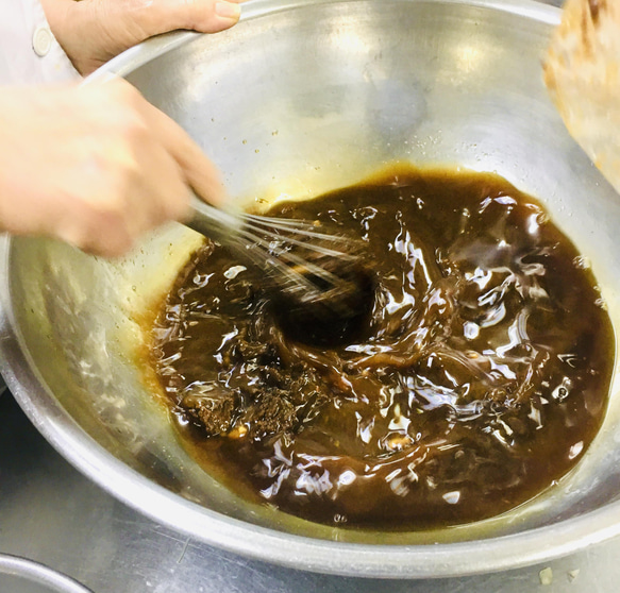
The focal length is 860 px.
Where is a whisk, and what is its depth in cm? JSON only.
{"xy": [297, 268], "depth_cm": 52.6}
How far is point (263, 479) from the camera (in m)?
0.506
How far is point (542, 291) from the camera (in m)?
0.582
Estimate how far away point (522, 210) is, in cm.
62.2
